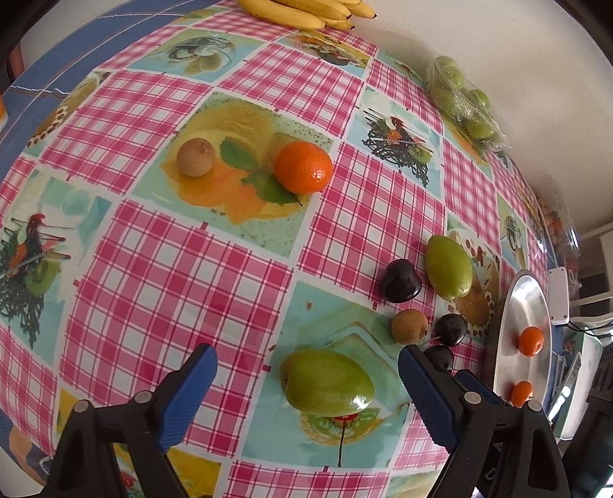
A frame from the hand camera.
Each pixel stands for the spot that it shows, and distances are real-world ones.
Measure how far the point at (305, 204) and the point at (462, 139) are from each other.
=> 30.0 centimetres.
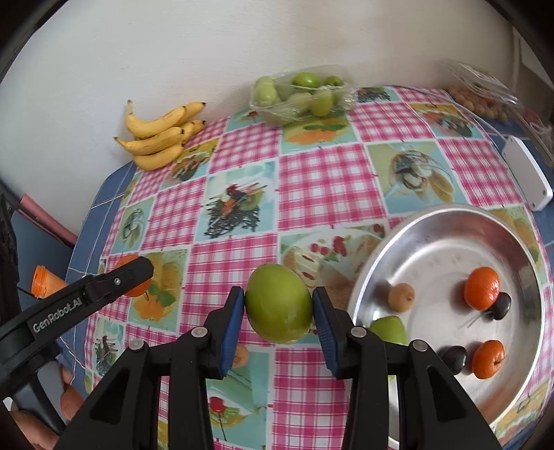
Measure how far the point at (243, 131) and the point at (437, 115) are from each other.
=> 36.3 centimetres.
